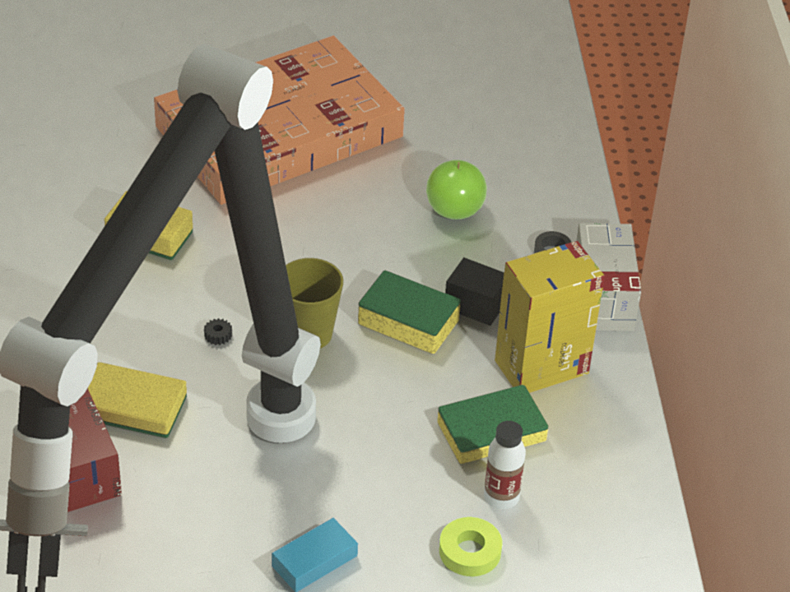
> Is the distance from the camera to the spot at pixel (45, 360) smaller than the distance from the camera to the spot at pixel (304, 290)? (yes/no)
Yes
> Depth reading at the box near (476, 290) (meters)? Leave out the unit.
2.47
> Work out which of the spot at pixel (181, 144) and the spot at pixel (402, 128) is closer to the camera.
spot at pixel (181, 144)
> Is the spot at pixel (729, 210) set back farther from the camera than the spot at pixel (307, 572)? (yes/no)
Yes
> The spot at pixel (672, 487) is less than 4 meters from camera, true? (yes/no)
Yes
> Say how far the spot at pixel (304, 290) is from the spot at pixel (181, 144). [meters] Leave out the unit.
0.62
